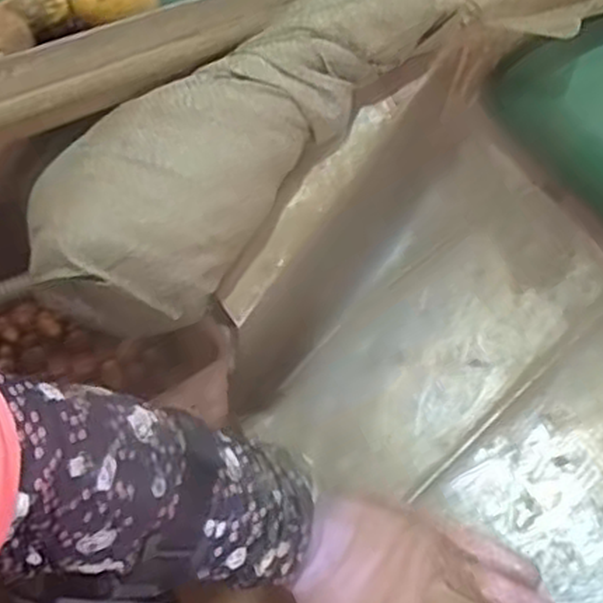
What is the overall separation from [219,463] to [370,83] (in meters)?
0.247

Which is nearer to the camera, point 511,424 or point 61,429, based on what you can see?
point 61,429

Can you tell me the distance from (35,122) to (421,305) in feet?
0.939

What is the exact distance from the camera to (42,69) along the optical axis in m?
0.418

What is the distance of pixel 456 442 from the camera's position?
1.714 feet

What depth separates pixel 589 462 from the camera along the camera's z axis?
1.639ft

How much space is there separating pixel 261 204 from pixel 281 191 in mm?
33

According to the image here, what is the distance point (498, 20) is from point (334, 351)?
0.251 meters

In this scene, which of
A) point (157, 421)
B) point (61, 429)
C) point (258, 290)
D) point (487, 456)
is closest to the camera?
point (61, 429)

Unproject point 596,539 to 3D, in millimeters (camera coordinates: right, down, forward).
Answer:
(172, 137, 485)

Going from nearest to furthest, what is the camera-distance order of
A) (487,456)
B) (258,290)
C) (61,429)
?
(61,429), (258,290), (487,456)

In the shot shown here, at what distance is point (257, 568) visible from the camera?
446 mm

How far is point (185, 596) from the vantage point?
1.202 metres

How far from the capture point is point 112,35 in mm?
439

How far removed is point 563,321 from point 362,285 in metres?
0.137

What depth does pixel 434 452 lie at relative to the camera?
1.719 ft

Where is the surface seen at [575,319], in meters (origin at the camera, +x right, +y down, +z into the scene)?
(0.183, 0.011, 0.534)

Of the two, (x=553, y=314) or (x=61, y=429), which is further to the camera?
(x=553, y=314)

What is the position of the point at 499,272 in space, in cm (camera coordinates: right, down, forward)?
(13.8, -2.1, 55.2)

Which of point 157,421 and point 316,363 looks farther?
point 316,363

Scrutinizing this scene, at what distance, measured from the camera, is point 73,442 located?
13.61 inches

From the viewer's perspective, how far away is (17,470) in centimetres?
31.5

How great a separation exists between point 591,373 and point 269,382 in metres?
0.212
